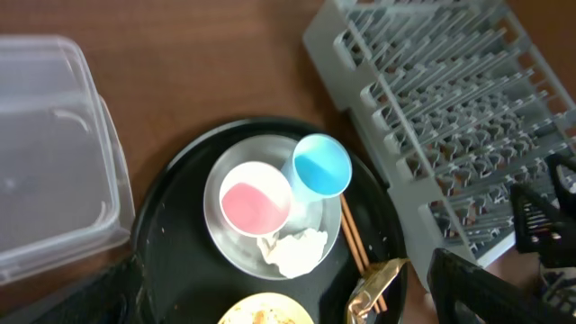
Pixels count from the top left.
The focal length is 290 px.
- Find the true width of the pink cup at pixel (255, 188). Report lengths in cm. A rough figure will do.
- 8 centimetres
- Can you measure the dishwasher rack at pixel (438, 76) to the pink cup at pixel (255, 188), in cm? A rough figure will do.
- 49 centimetres
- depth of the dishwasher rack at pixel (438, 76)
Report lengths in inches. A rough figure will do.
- 23 inches
